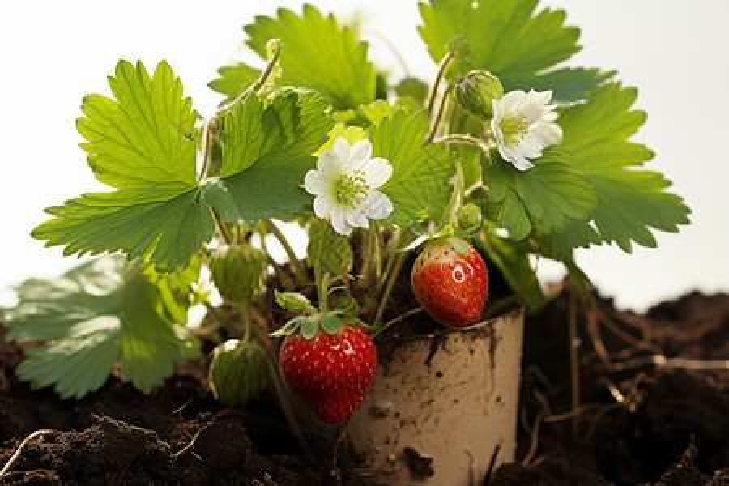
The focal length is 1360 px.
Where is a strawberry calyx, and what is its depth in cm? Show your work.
Pixel: (316, 319)
Opposite edges: (271, 332), (366, 326)
Size in pixels = √((366 - 271)² + (332 - 326)²) = 95 px
Actual size ≈ 2.4 cm
Distance from the camera = focal length × actual size / size in pixels = 1360 × 2.4 / 95 = 34.4 cm
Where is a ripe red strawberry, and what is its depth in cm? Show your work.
Pixel: (329, 370)
Opposite edges: (279, 357), (371, 379)
Size in pixels = √((371 - 279)² + (379 - 357)²) = 95 px
Actual size ≈ 2.4 cm
Distance from the camera = focal length × actual size / size in pixels = 1360 × 2.4 / 95 = 34.4 cm
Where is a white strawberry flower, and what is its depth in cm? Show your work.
Pixel: (349, 185)
Opposite edges: (345, 140), (350, 232)
Size in pixels = √((350 - 345)² + (232 - 140)²) = 92 px
Actual size ≈ 2.4 cm
Distance from the camera = focal length × actual size / size in pixels = 1360 × 2.4 / 92 = 35.5 cm
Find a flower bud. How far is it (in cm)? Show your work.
Pixel: (237, 371)
Opposite edges: (229, 404), (245, 342)
Size in pixels = √((245 - 229)² + (404 - 342)²) = 64 px
Actual size ≈ 1.8 cm
Distance from the camera = focal length × actual size / size in pixels = 1360 × 1.8 / 64 = 38.2 cm
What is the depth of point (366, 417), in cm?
38.8
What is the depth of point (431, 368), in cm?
38.6
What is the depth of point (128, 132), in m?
0.351
